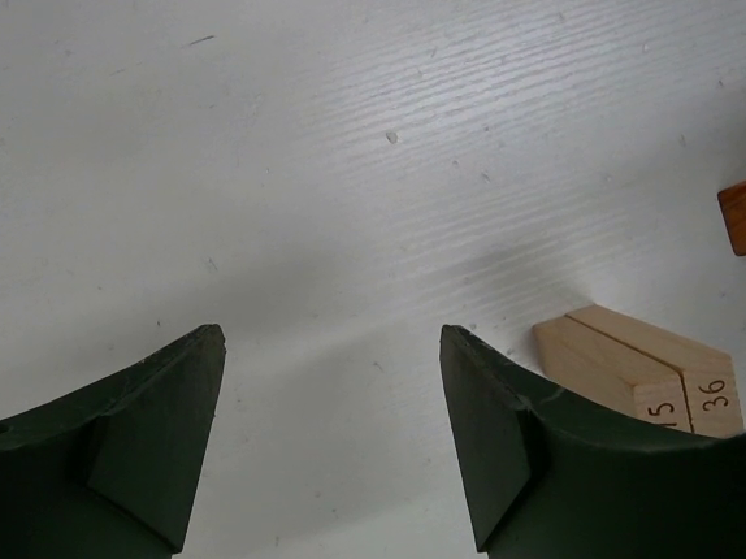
what's the side-to-side gap from the fingers to the reddish-brown wooden block at <738, 200>
Round it.
Answer:
6 inches to the right.
How much reach is still needed along the approach axis to get level with the reddish-brown wooden block at <738, 200>? Round it.
Answer:
3 inches from the fingertips.
